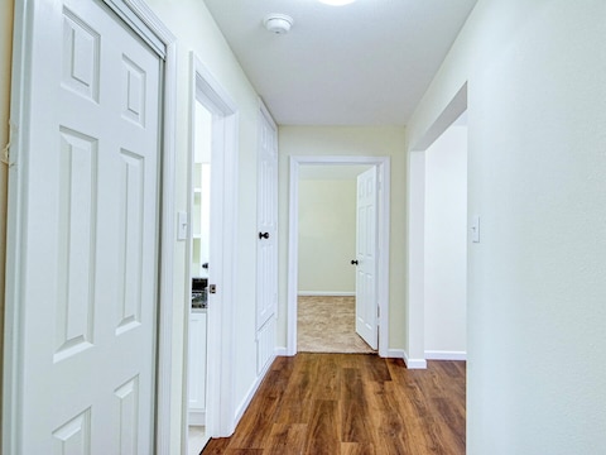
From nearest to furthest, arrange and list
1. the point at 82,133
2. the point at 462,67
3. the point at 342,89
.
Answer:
the point at 82,133 < the point at 462,67 < the point at 342,89

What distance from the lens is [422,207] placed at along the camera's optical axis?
3.41 metres

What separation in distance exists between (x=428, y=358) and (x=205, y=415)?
2.21 meters

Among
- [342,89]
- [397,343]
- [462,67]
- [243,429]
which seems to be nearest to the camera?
[462,67]

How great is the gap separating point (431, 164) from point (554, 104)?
8.66 ft

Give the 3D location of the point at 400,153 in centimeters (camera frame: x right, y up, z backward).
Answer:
(101, 76, -372)

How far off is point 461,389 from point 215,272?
2199 millimetres

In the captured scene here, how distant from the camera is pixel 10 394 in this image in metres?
0.81

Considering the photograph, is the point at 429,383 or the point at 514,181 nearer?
the point at 514,181

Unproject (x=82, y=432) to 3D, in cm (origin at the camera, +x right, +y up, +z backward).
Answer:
(-59, -56, -106)

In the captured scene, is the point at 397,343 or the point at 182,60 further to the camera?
the point at 397,343

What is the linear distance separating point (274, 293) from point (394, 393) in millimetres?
1402

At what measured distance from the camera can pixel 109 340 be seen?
115cm

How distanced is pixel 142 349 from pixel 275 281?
2348 mm

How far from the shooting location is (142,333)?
133 cm

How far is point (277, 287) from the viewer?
3.73m

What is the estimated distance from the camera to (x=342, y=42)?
2.12 meters

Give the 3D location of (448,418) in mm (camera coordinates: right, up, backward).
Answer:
(1000, -1307, -2454)

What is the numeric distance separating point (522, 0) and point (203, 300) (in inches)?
88.2

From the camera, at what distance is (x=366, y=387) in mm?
2972

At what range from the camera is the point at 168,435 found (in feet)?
4.84

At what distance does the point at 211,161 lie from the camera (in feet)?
7.51
